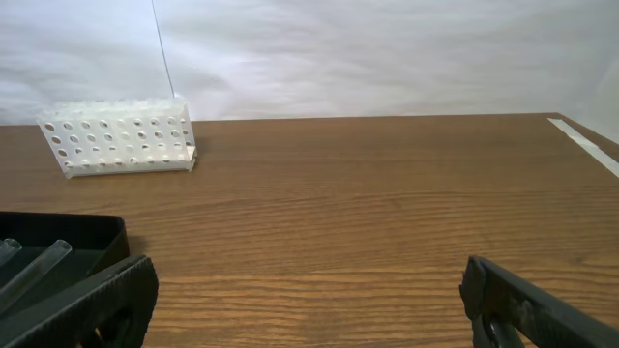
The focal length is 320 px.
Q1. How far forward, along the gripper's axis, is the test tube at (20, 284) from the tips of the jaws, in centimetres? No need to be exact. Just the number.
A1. 10

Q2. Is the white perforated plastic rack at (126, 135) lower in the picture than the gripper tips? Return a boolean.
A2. False

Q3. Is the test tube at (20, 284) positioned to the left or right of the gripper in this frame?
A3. left

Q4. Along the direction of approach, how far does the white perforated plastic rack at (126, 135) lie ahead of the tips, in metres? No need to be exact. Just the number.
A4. 0.30

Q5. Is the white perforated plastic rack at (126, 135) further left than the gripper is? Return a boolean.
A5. True

